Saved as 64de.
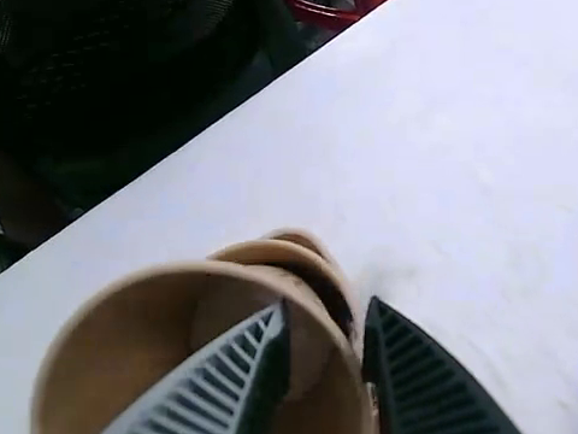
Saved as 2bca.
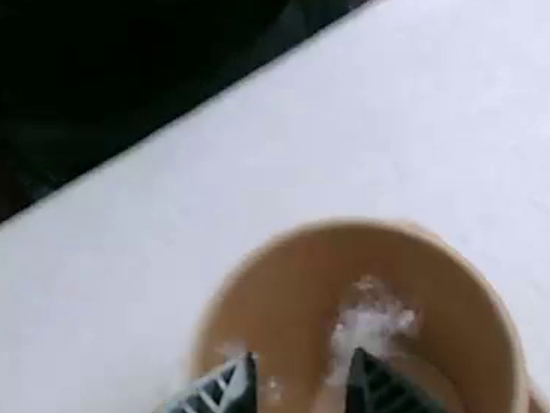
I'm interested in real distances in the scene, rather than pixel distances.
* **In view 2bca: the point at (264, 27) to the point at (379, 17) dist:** 0.299 m
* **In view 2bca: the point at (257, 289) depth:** 0.176 m
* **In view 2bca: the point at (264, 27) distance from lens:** 0.648 m
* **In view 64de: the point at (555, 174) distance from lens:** 0.324 m
